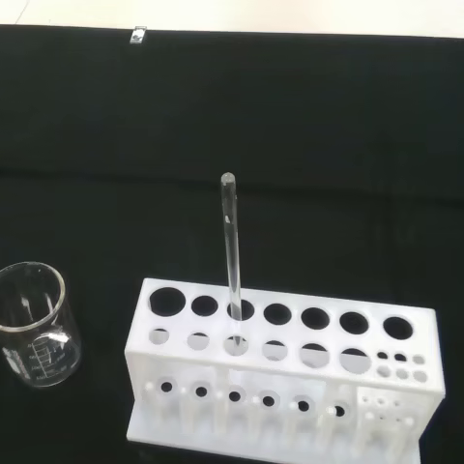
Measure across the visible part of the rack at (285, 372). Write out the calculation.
Real span ≈ 22.7 cm
Edges: (125, 360), (444, 395)
Apparent span = √((444 − 125)² + (395 − 360)²) = 321 px
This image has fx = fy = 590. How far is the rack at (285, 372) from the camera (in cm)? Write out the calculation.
Depth = focal length × real span ÷ apparent span = 590 × 22.7 ÷ 321 = 41.7 cm
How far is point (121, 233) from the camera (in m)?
0.641
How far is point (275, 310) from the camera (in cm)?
46.6
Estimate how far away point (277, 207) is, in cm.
65.5
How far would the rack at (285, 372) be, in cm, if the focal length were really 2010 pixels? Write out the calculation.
Depth = focal length × real span ÷ apparent span = 2010 × 22.7 ÷ 321 = 142.1 cm
